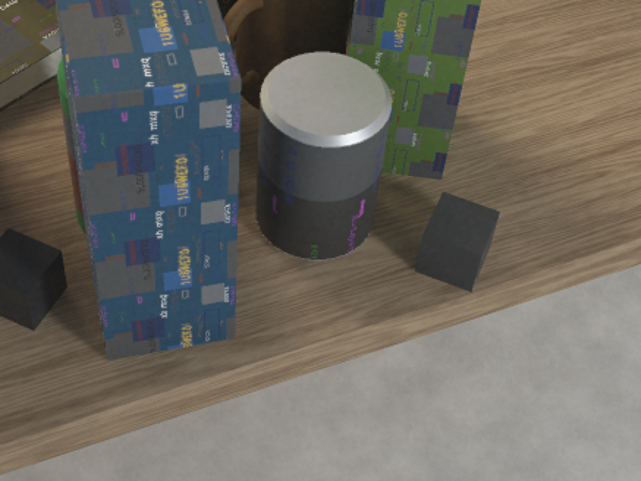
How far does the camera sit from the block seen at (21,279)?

Around 68.2cm

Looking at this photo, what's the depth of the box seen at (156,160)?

Around 57.4cm

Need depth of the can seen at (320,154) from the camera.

Around 66.9cm

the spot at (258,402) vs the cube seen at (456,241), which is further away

The spot at (258,402)

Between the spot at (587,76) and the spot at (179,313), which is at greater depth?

The spot at (587,76)

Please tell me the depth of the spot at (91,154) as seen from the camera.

Around 56.0cm

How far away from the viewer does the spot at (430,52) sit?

Around 71.1cm

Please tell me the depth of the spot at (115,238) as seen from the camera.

Around 61.0cm

